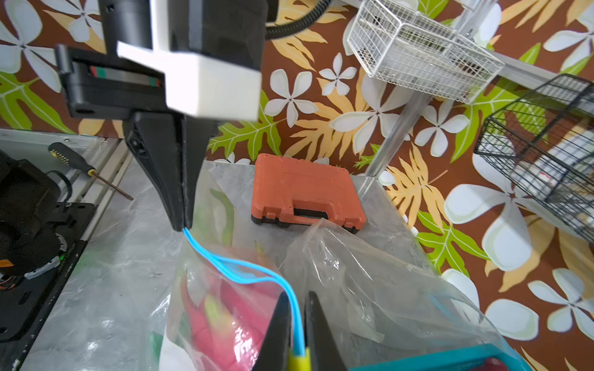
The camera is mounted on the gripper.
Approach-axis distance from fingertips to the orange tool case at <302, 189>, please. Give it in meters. 0.376 m.
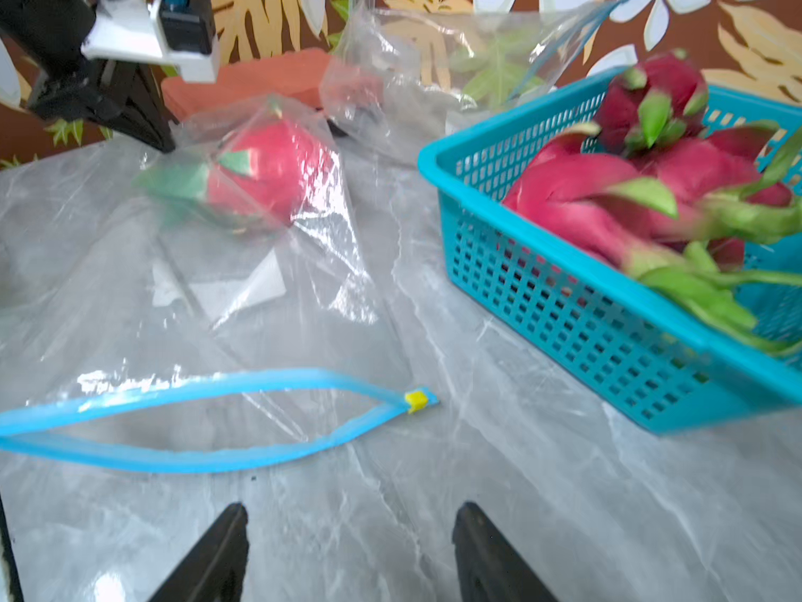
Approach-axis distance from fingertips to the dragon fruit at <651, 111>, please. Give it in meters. 0.245 m.
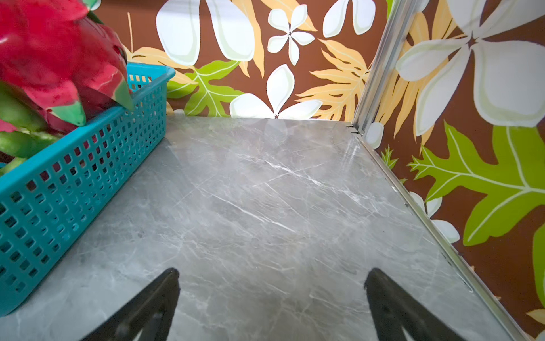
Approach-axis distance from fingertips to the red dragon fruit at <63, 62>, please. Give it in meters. 0.104 m.
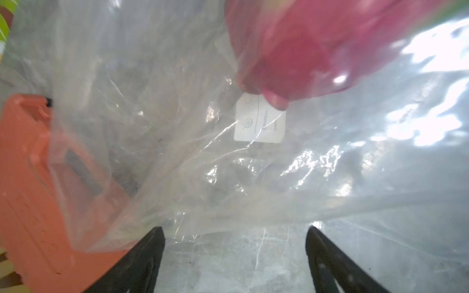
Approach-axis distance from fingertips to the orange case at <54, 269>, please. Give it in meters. 0.055 m.
